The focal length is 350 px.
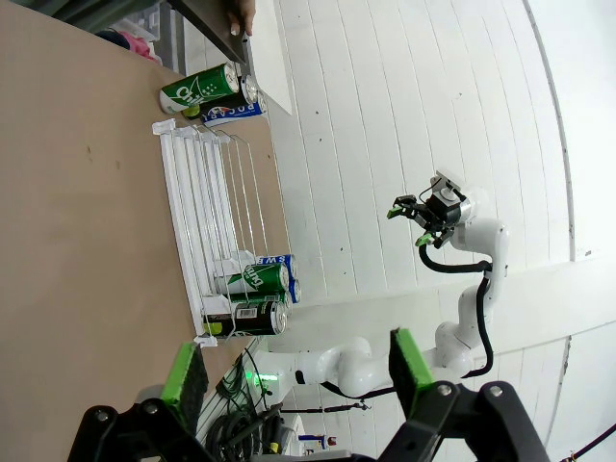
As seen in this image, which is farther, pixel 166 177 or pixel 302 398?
pixel 302 398

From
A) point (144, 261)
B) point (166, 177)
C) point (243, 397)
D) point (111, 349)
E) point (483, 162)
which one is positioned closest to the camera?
point (111, 349)

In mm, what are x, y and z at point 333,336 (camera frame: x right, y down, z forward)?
(174, 649, 2170)

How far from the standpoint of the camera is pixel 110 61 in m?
0.393

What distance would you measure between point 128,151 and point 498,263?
0.815 m

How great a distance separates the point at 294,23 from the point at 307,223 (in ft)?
4.281

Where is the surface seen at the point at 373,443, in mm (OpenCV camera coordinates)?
(505, 1555, 2257)

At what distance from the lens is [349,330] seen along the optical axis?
214.4cm

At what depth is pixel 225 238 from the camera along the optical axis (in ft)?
2.340

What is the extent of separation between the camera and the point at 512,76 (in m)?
1.780

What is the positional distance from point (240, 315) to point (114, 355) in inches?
8.90

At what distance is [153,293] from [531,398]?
2.676 metres

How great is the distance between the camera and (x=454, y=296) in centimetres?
199.2

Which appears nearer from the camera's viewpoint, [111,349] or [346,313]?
[111,349]

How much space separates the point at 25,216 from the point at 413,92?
2.062 meters

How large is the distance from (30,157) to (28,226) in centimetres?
7.2

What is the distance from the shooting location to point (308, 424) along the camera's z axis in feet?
7.601

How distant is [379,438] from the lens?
2243mm

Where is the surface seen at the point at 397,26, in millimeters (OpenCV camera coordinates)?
(573, -1305, 1865)

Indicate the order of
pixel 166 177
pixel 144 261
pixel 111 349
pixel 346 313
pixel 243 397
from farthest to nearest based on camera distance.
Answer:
pixel 346 313 > pixel 243 397 > pixel 166 177 > pixel 144 261 > pixel 111 349

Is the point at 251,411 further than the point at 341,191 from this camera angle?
No

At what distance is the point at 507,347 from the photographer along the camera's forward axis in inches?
76.38

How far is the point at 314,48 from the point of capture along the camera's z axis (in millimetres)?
1974
